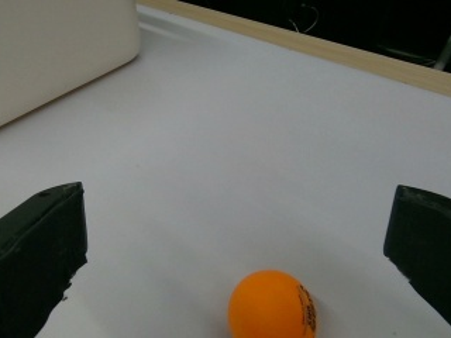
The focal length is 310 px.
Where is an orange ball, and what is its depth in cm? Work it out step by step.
Position in the image: (271, 313)
Opposite edges: (229, 304), (313, 304)
Size in pixels = 313 - 229 = 84 px
Real size: about 3.7 cm
Depth = focal length * real size / size in pixels = 310 * 3.7 / 84 = 13.7 cm
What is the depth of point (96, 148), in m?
0.25
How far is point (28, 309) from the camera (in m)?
0.06
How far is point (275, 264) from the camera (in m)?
0.18
